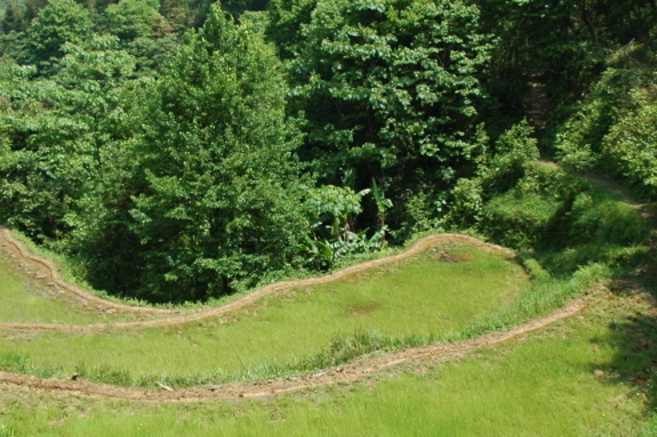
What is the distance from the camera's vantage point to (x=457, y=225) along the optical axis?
24400 mm

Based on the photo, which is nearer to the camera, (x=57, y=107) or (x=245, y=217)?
(x=245, y=217)

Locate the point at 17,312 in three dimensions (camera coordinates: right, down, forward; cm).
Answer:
(-796, 240, 1907)

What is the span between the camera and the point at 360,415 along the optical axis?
11651 millimetres

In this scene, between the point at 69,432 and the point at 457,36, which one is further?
the point at 457,36

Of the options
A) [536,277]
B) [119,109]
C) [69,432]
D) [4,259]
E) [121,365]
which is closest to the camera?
[69,432]

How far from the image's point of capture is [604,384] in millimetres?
12460

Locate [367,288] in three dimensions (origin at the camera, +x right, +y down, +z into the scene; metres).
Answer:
(0.96, 1.76, 19.04)

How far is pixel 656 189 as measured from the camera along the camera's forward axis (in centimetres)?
1823

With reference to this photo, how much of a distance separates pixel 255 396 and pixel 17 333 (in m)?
6.56

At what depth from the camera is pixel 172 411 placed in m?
11.9

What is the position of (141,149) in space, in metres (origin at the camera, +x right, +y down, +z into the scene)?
(-5.74, -2.11, 22.92)

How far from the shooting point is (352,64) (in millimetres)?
26631

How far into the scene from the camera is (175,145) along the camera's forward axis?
21734 millimetres

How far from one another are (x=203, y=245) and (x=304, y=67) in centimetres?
978

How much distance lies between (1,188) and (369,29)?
1582 centimetres

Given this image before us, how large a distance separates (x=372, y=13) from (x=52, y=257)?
13.7 meters

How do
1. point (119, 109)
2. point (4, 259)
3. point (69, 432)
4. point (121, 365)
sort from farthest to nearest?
point (119, 109)
point (4, 259)
point (121, 365)
point (69, 432)

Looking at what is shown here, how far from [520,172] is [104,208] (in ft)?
44.2

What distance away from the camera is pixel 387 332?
1619 centimetres

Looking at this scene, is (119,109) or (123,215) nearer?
(123,215)

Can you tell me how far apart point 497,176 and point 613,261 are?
8233mm

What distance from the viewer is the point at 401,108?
26462 mm
